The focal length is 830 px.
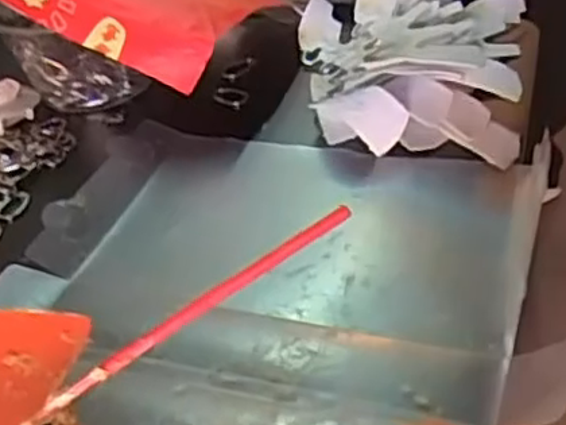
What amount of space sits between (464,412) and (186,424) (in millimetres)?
138

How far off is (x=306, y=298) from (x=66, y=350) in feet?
0.501

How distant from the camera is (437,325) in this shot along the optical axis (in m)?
0.454

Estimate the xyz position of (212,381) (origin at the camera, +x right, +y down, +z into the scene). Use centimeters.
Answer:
(-3.7, 8.9, 44.7)

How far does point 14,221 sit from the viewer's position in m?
0.598

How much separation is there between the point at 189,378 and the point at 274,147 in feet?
0.716

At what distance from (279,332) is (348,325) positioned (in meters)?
0.038

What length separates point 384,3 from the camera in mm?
714

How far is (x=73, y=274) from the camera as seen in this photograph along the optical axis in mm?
534

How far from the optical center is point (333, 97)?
0.610 metres

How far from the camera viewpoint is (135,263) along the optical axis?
543 mm

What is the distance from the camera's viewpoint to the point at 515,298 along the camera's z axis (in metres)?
0.452

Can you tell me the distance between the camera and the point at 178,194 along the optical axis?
23.23 inches

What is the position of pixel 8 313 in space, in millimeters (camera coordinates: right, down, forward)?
(-127, 47, 393)

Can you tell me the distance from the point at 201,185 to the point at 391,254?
169 millimetres

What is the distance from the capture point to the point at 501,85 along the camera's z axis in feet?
1.891

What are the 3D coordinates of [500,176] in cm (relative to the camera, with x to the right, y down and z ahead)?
(14.5, -2.4, 55.1)

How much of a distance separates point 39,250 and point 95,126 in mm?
188
